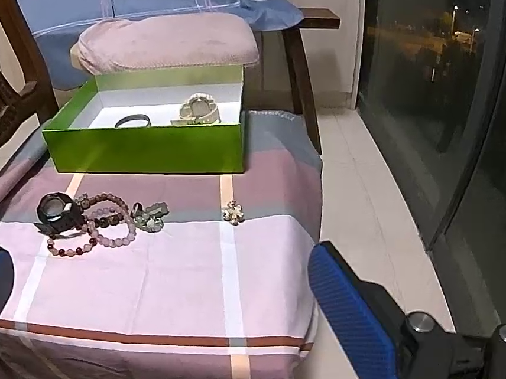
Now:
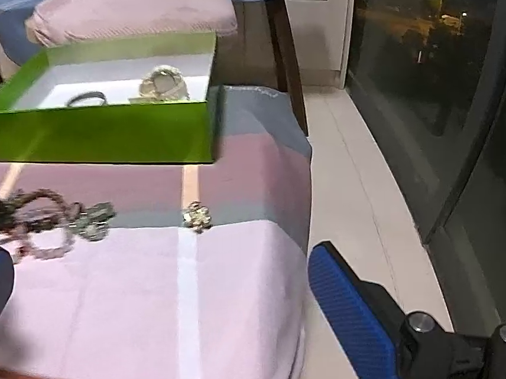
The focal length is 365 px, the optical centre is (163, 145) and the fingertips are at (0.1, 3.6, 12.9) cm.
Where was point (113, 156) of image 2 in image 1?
[161, 168]
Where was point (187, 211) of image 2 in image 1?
[226, 208]
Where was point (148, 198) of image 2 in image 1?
[192, 199]
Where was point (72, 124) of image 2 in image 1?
[124, 142]
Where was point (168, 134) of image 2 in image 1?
[206, 150]
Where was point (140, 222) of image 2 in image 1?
[188, 218]
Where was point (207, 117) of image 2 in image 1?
[239, 136]
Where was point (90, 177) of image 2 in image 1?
[142, 185]
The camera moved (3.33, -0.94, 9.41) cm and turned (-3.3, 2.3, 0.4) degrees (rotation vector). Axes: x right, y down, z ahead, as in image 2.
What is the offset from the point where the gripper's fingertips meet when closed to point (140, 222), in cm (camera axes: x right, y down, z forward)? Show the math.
Same point in image 1: (188, 218)
Lens distortion: small
Corrected for the turn = (188, 218) rotated by (3.3, -2.3, -0.4) degrees = (174, 196)
Shift in x = 174 - 140 = 34 px
Pixels from centre = 174 - 163 = 11 px
Depth = (focal length · move right - pixels from centre · move ahead) / shift = (365 · 3.33 - 11 · 9.41) / 34 = (1215.45 - 103.51) / 34 = 1111.94 / 34 = 32.7 cm
Right of the camera ≈ -2.0 cm
Down from the camera ≈ 7.1 cm
Offset = (right, down, depth) - fingertips = (-2.0, 7.1, 32.7) - (0.1, 3.6, 12.9) = (-2.1, 3.5, 19.8) cm
Between the fingers? no
